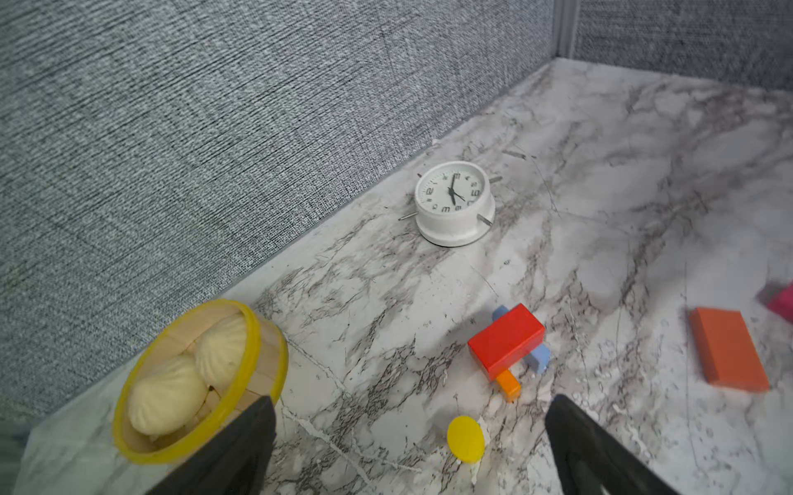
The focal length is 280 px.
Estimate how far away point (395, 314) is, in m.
0.346
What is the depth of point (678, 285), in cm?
27.7
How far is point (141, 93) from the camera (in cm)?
33.4
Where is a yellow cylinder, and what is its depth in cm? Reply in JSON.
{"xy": [465, 438], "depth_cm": 22.6}
